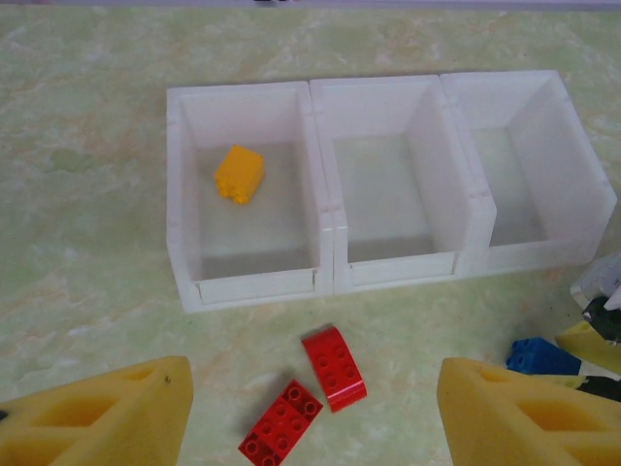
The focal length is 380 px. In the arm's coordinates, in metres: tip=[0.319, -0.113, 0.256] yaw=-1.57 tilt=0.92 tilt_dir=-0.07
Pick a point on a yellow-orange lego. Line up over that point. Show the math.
Yellow-orange lego: pixel (238, 177)
Where the gripper would land: (287, 383)
Gap right in the picture ≈ -0.053 m
Gap up in the picture ≈ 0.172 m
Picture right, in the arm's axes = (cos(yaw), sin(yaw)) = (cos(-1.57), sin(-1.57)) = (0.001, -1.000)
Picture up, in the arm's axes = (-sin(yaw), cos(yaw)) = (1.000, 0.001)
Move = gap right · picture right + gap up · picture up = -0.053 · (0.001, -1.000) + 0.172 · (1.000, 0.001) = (0.172, 0.053) m
Goal = tip + move = (0.319, -0.113) + (0.172, 0.053) = (0.491, -0.060) m
Distance to move = √(0.172² + 0.053²) = 0.180 m
Lined up before the move (within 0.02 m)? 0.180 ≥ 0.02, so no
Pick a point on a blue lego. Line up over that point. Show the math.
Blue lego: pixel (534, 354)
Where the gripper would land: (287, 383)
Gap right in the picture ≈ 0.201 m
Gap up in the picture ≈ 0.026 m
Picture right, in the arm's axes = (cos(yaw), sin(yaw)) = (cos(-1.57), sin(-1.57)) = (0.001, -1.000)
Picture up, in the arm's axes = (-sin(yaw), cos(yaw)) = (1.000, 0.001)
Move = gap right · picture right + gap up · picture up = 0.201 · (0.001, -1.000) + 0.026 · (1.000, 0.001) = (0.026, -0.201) m
Goal = tip + move = (0.319, -0.113) + (0.026, -0.201) = (0.345, -0.314) m
Distance to move = √(0.026² + (-0.201)²) = 0.203 m
Lined up before the move (within 0.02 m)? 0.203 ≥ 0.02, so no
